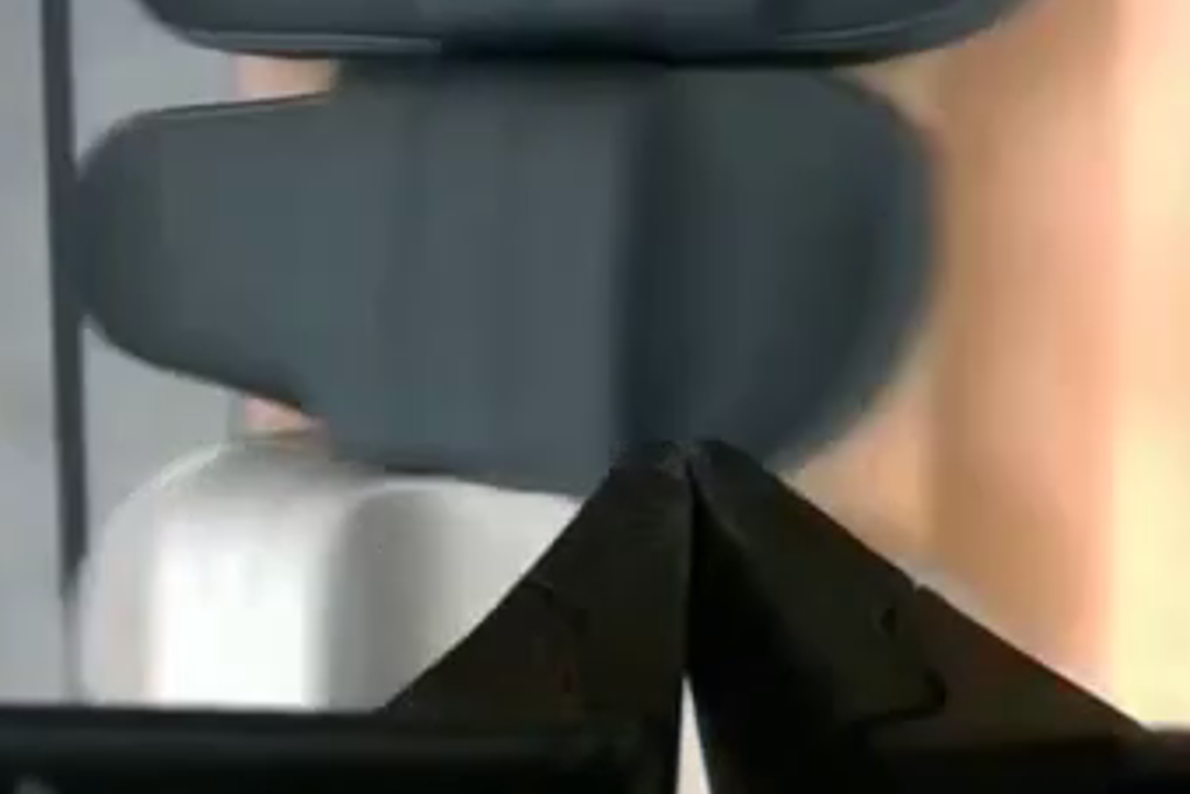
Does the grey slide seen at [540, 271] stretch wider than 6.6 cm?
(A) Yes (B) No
(A) Yes
